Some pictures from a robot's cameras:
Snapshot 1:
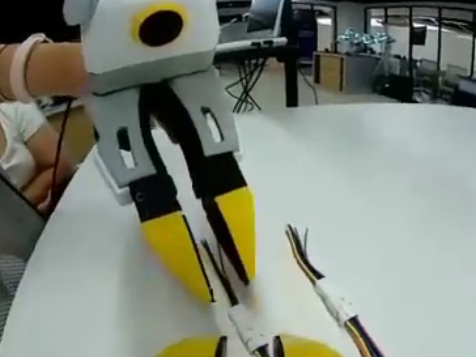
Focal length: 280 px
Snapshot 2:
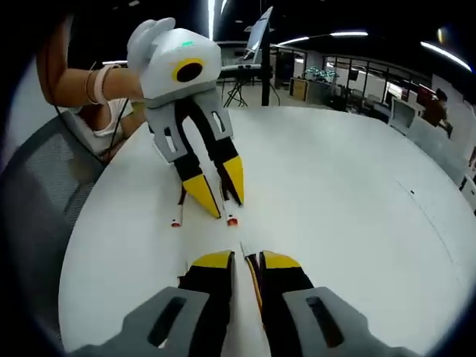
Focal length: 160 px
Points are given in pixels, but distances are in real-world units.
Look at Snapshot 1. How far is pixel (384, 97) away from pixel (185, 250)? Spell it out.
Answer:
One hundred ninety-one inches
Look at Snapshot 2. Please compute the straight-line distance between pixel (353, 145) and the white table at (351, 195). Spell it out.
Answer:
Eight inches
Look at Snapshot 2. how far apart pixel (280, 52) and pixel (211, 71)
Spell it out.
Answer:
Two hundred twenty-four inches
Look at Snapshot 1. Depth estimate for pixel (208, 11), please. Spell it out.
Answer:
Five inches
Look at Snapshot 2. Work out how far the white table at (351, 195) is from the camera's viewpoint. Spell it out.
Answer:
Seven inches
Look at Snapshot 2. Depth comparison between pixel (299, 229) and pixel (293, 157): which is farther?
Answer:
Pixel (293, 157)
